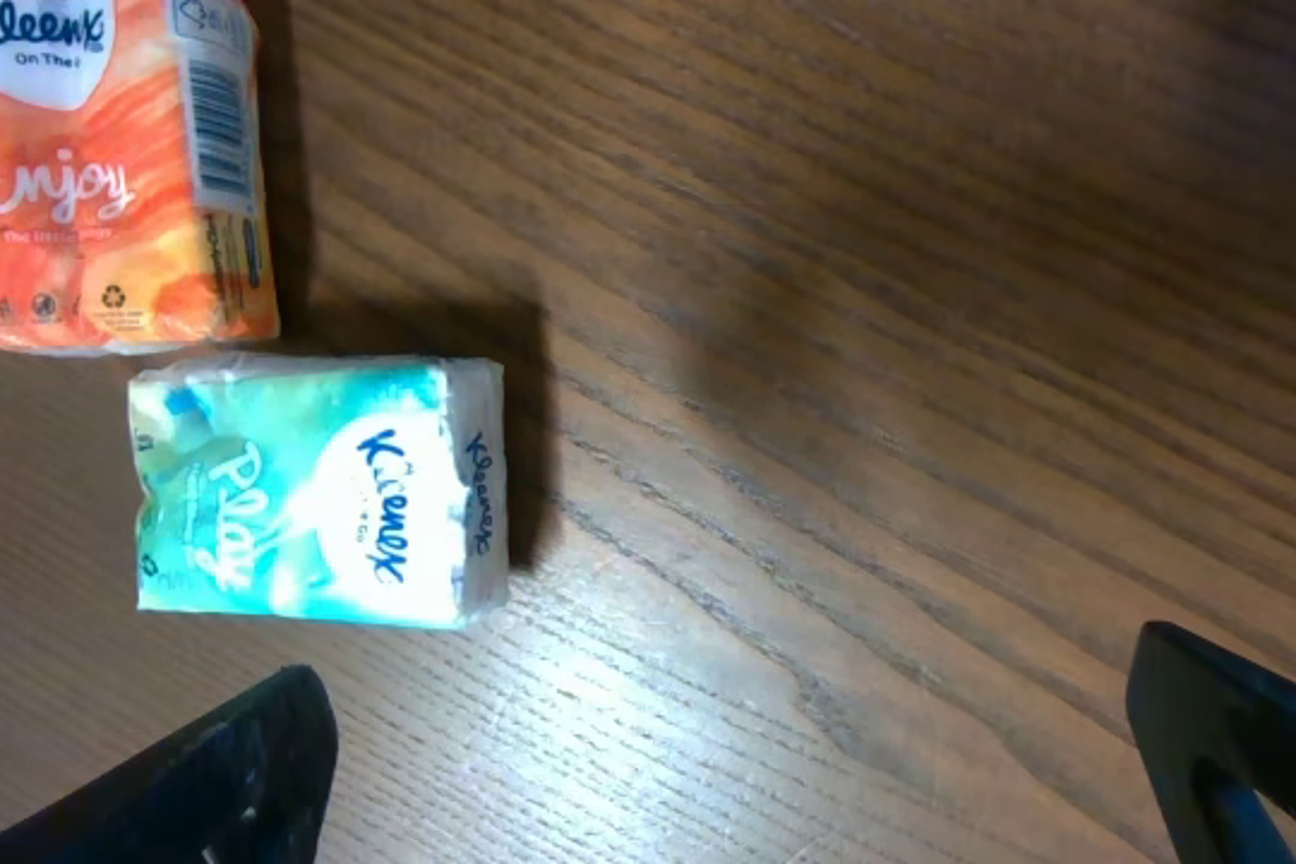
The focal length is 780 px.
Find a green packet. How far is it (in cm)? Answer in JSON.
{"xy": [322, 466], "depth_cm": 14.5}
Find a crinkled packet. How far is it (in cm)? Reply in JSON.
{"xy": [104, 82], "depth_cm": 15.2}
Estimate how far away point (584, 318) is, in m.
0.167
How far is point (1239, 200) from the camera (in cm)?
14.3
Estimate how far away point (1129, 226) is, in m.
0.147
